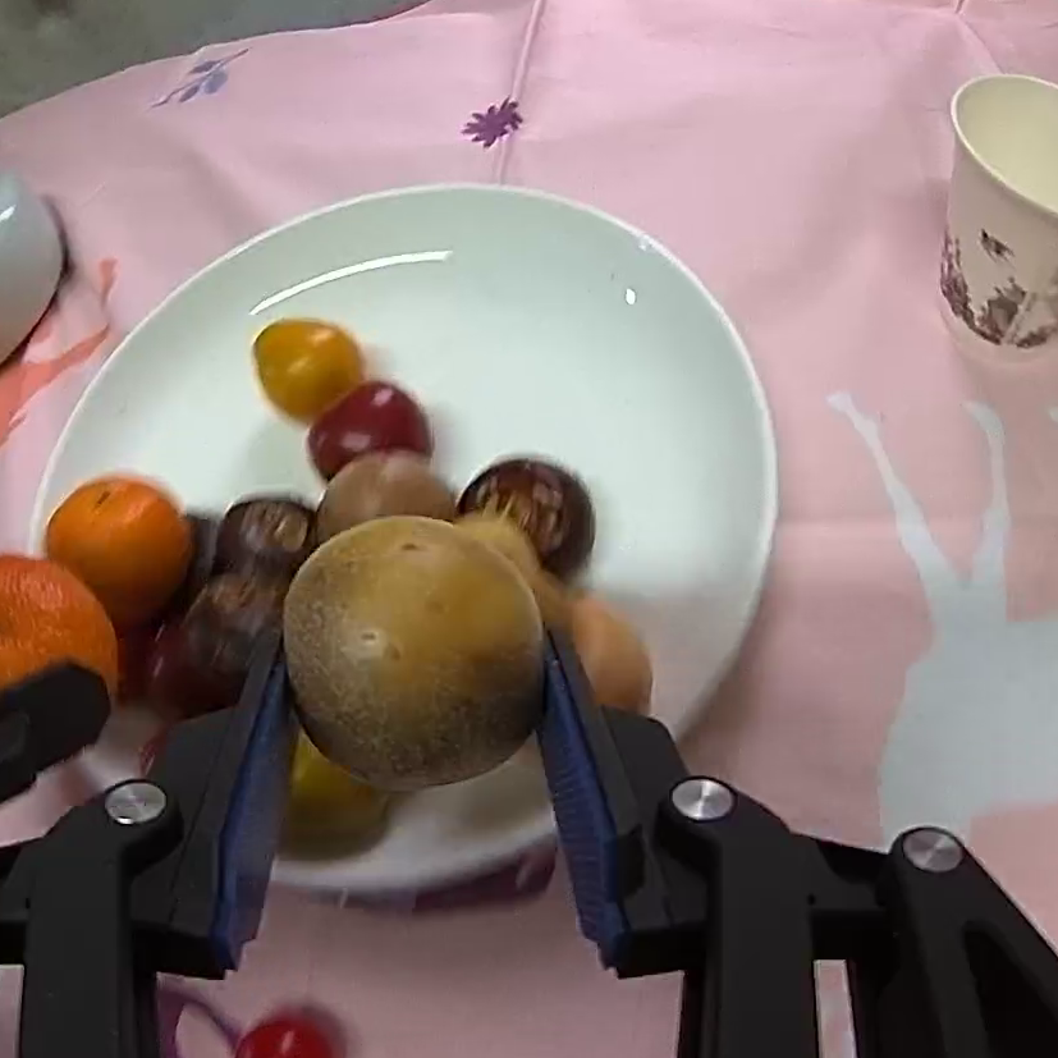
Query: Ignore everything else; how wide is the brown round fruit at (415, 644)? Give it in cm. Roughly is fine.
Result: 4 cm
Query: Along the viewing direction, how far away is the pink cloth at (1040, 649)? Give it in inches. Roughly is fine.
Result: 7 in
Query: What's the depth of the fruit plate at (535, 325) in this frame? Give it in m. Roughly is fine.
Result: 0.28 m
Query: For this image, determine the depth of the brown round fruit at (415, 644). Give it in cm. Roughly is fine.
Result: 10 cm
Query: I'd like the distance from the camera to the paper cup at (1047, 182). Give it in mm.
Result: 195 mm
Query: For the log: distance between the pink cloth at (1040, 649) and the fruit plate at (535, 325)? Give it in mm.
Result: 207 mm
